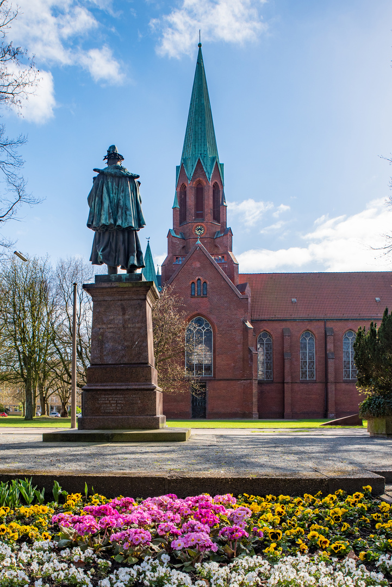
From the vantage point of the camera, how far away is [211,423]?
30.0 metres

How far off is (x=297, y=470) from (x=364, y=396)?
3902 centimetres

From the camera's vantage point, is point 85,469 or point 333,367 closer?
point 85,469

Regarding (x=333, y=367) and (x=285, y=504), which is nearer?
(x=285, y=504)

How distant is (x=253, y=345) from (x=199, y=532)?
118 ft

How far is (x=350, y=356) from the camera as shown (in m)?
42.2

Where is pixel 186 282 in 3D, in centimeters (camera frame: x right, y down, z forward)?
(-83, -90, 4075)

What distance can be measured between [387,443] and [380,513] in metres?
6.93

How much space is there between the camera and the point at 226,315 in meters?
39.5

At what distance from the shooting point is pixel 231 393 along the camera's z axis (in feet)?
125

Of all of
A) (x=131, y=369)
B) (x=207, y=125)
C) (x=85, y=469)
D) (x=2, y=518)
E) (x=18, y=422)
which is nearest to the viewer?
(x=2, y=518)

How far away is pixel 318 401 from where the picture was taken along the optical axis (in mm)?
41062

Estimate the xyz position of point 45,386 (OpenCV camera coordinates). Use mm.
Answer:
(-14785, 9101, 47281)

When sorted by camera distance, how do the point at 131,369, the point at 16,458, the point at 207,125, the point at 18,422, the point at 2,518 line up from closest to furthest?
the point at 2,518, the point at 16,458, the point at 131,369, the point at 18,422, the point at 207,125

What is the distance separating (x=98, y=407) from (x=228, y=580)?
242 inches

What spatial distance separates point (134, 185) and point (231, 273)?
3453 centimetres

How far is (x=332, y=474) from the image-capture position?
4789 millimetres

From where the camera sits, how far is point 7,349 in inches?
1432

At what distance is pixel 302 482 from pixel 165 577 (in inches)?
80.3

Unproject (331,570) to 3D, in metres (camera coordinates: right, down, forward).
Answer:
(0.83, 1.70, 2.94)

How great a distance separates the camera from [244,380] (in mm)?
38062

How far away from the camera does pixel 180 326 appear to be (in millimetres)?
32812

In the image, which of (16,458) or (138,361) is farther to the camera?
(138,361)
